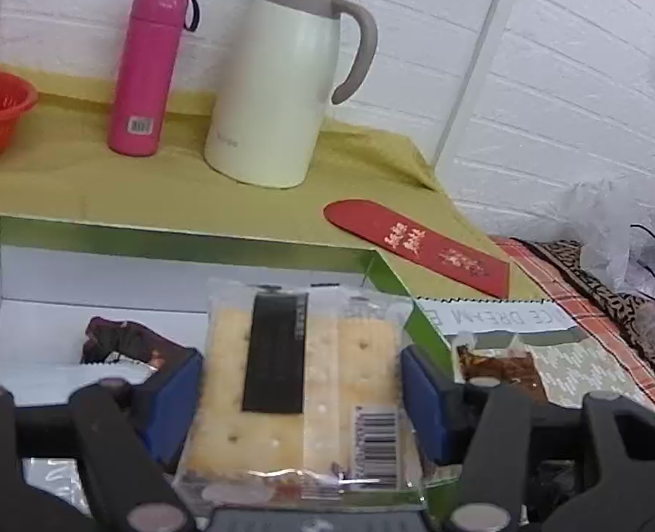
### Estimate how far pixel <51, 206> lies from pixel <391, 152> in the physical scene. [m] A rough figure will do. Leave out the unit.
0.49

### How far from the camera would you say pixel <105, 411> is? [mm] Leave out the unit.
87

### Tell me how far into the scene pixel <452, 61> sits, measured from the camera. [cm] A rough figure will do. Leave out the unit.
77

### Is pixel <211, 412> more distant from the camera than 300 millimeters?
no

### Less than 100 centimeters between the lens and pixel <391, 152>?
yes

